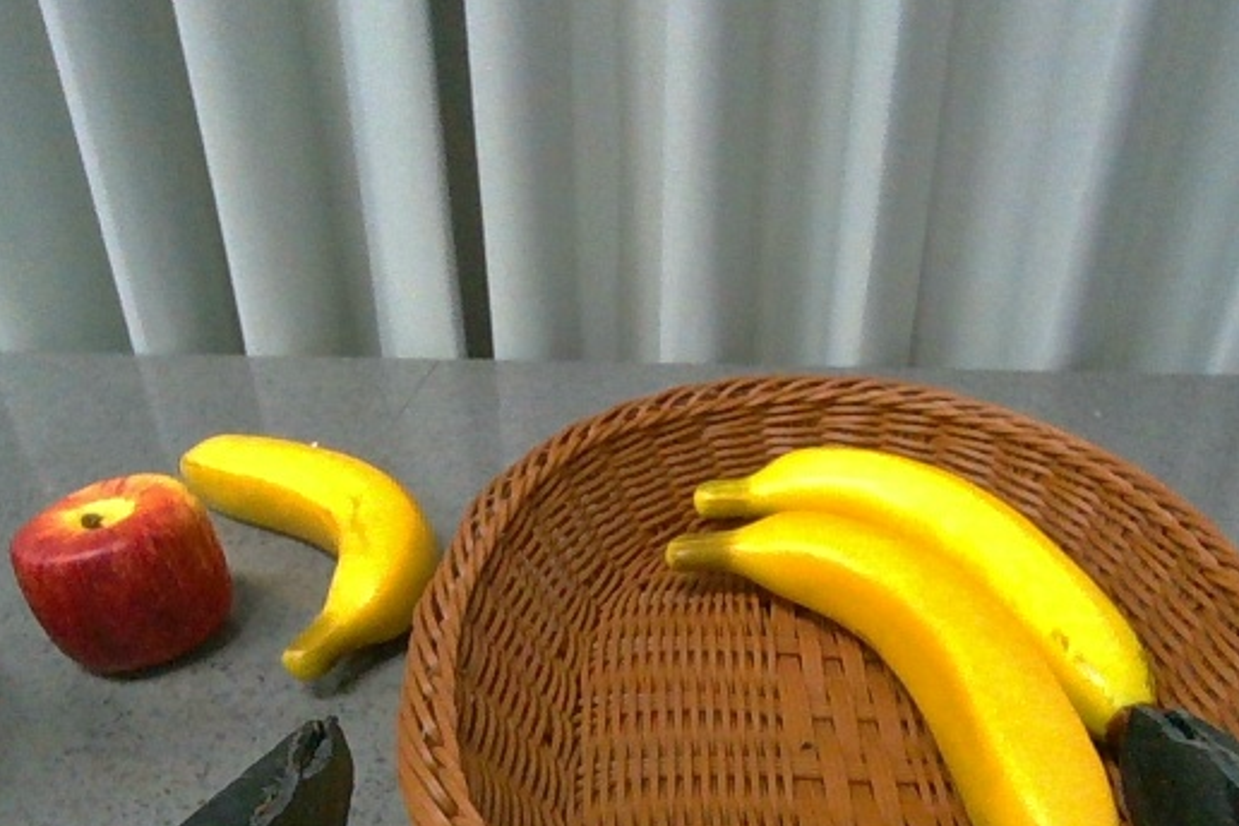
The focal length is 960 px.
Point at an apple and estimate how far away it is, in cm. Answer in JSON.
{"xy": [118, 565], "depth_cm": 32.9}
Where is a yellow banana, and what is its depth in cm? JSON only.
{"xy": [952, 512], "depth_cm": 36.1}
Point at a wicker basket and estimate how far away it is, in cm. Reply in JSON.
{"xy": [690, 822], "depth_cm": 27.7}
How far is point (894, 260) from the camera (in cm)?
62.3
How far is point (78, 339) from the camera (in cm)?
68.8
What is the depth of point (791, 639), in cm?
35.2
